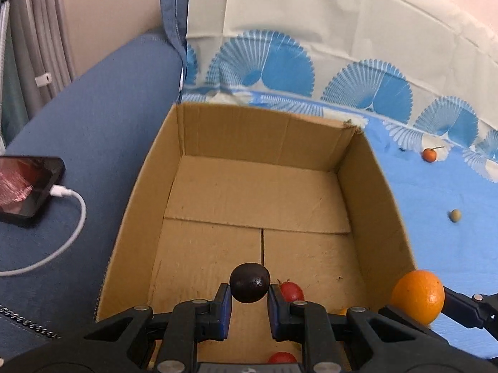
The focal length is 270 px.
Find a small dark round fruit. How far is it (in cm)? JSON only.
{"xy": [249, 278], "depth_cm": 14.8}
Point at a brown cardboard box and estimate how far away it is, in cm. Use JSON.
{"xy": [232, 186], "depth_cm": 39.4}
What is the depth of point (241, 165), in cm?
42.2
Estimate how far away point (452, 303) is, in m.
0.135
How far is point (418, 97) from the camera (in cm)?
56.8
